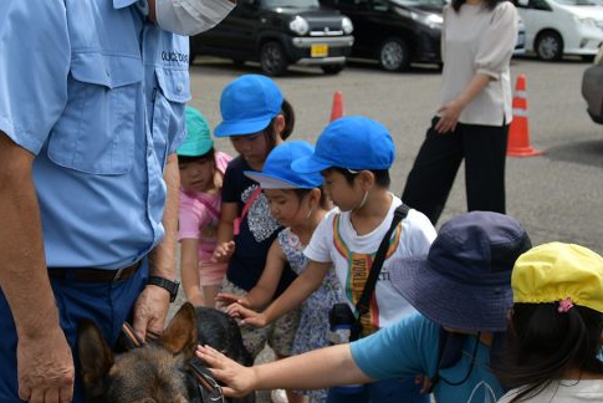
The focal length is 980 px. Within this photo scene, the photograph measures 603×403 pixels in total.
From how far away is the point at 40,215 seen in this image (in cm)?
221

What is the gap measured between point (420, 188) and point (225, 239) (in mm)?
2153

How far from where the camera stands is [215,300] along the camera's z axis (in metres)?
4.62

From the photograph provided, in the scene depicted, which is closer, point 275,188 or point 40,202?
point 40,202

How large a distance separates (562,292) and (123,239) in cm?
111

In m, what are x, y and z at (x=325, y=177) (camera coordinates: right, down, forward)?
(0.09, -0.09, 3.70)

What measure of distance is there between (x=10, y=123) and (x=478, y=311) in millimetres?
1459

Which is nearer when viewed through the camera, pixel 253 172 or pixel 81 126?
pixel 81 126

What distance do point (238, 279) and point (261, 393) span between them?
0.80 meters

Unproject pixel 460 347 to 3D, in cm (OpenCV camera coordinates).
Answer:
(47, 44, 298)

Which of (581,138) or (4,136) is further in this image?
(581,138)

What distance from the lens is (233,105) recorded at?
4.44m

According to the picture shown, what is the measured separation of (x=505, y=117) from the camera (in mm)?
6323

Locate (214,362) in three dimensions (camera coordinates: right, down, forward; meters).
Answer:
(-0.26, 0.48, 2.92)

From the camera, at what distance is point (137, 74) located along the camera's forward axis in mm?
2368

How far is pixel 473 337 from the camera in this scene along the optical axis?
9.78ft

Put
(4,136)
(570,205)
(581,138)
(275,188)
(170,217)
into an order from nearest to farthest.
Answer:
(4,136) < (170,217) < (275,188) < (570,205) < (581,138)

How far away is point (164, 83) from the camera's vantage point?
250cm

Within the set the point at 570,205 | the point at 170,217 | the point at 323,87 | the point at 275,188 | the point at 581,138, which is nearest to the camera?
the point at 170,217

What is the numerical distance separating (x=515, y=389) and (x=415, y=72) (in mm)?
17437

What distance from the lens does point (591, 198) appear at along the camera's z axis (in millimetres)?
9362

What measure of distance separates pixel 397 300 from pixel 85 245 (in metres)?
1.64

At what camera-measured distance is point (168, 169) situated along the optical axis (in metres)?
2.85
